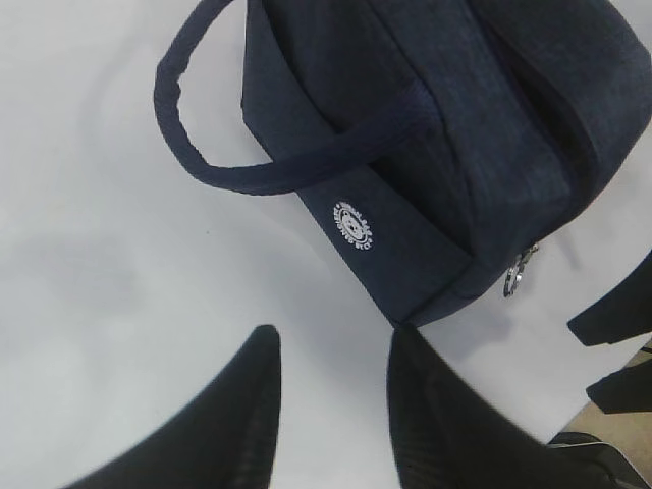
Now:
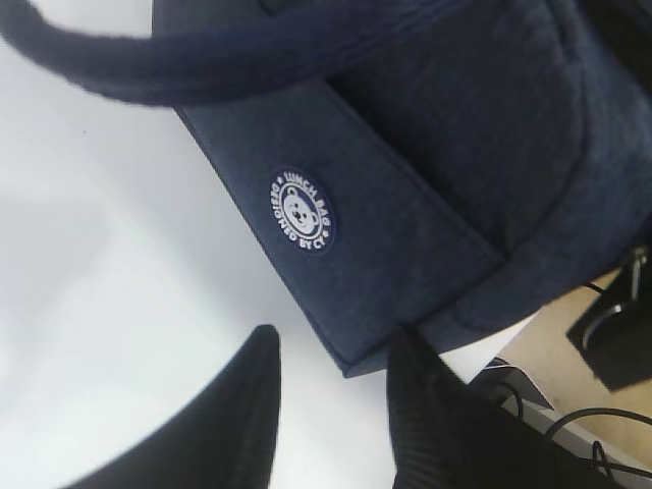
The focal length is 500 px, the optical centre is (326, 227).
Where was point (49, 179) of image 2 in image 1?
[170, 258]
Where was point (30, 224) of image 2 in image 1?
[156, 293]
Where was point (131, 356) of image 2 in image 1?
hidden
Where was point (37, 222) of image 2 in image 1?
[161, 291]
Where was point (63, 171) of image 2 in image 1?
[180, 252]
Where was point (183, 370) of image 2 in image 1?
hidden
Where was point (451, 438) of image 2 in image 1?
on the gripper
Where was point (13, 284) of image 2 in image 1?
[144, 339]
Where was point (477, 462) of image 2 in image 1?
on the gripper
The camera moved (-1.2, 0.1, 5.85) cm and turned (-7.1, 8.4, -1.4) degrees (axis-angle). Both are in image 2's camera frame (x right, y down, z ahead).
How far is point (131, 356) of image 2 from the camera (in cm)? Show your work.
Match in image 1: hidden, so can't triangulate
Estimated depth ~ 22.7 cm
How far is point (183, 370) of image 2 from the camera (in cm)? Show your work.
Match in image 1: hidden, so can't triangulate
Estimated depth ~ 23.0 cm
